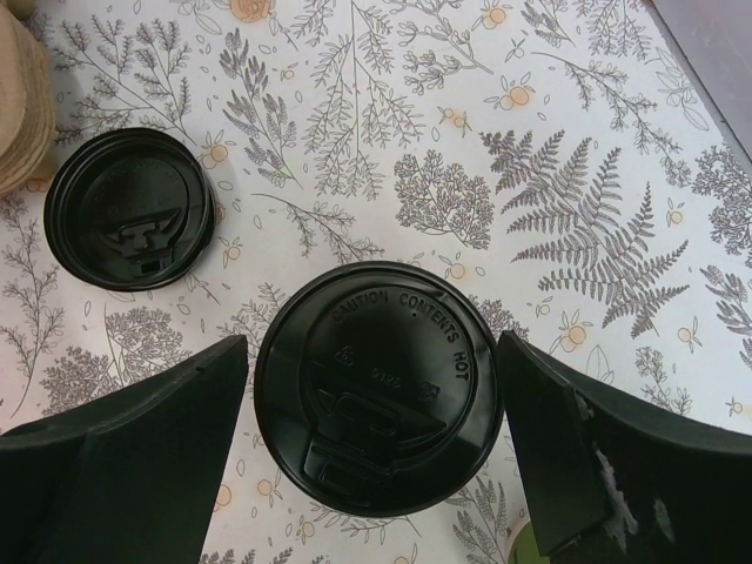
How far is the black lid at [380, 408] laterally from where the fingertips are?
Right by 3 millimetres.
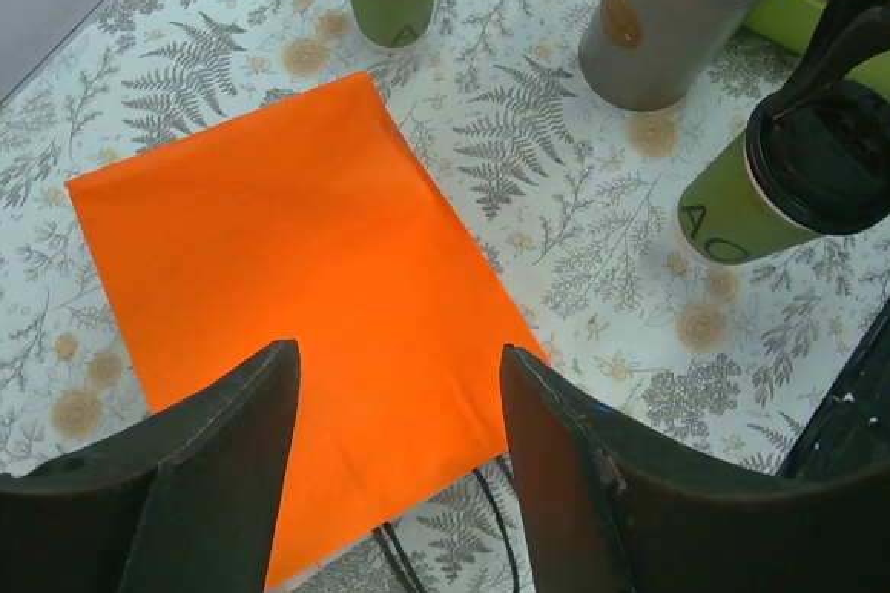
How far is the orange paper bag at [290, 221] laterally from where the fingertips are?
Left by 69 millimetres.
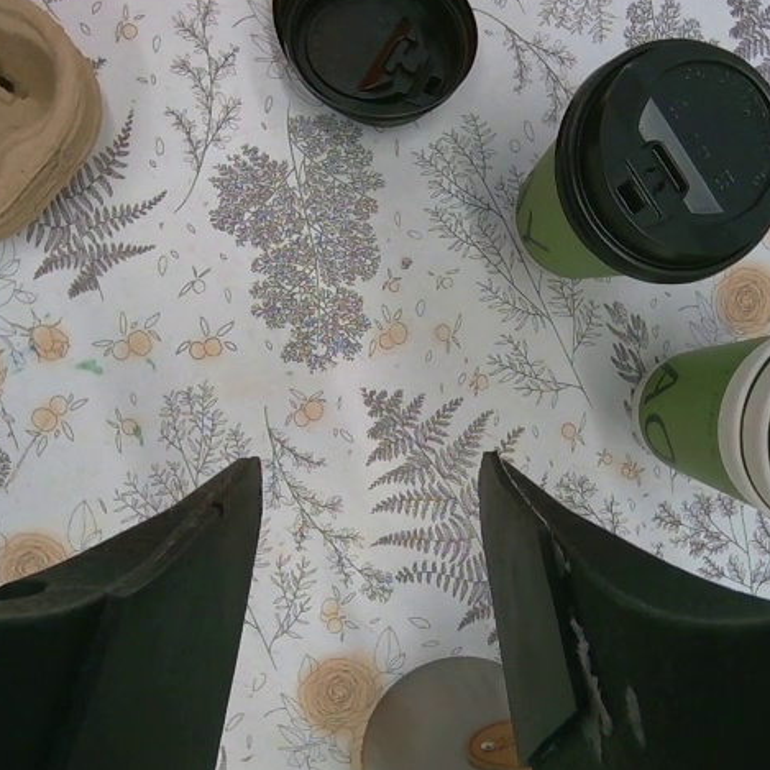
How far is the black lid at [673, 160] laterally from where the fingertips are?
Right by 108 millimetres.
